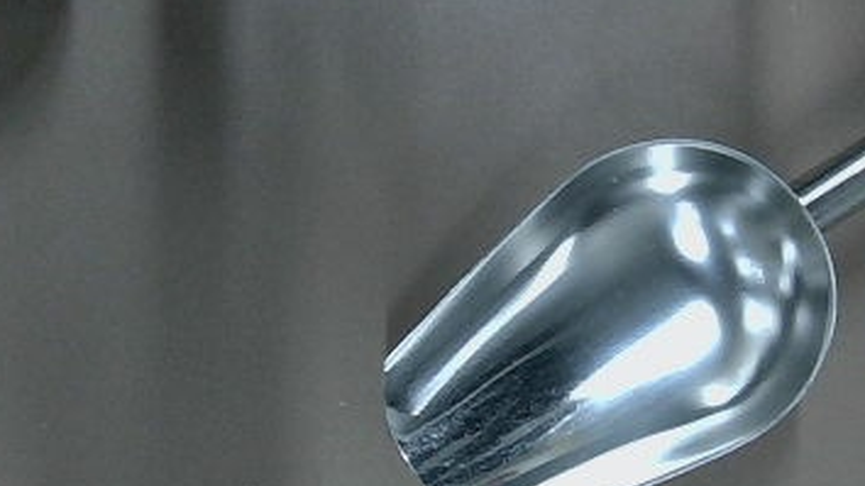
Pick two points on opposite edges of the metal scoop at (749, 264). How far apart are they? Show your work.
Actual span ~ 8.3 cm
Opposite edges: (692, 142), (807, 387)
Span in the image = sqrt((807 - 692)**2 + (387 - 142)**2) = 271 px
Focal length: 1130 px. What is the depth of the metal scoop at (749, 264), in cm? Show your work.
Distance = focal length * actual span / span in the image = 1130 * 8.3 / 271 = 34.6 cm
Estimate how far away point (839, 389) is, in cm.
38.2
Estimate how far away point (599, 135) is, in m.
0.383
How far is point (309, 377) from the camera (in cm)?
37.8
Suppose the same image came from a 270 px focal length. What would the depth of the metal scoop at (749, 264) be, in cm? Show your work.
Distance = focal length * actual span / span in the image = 270 * 8.3 / 271 = 8.3 cm
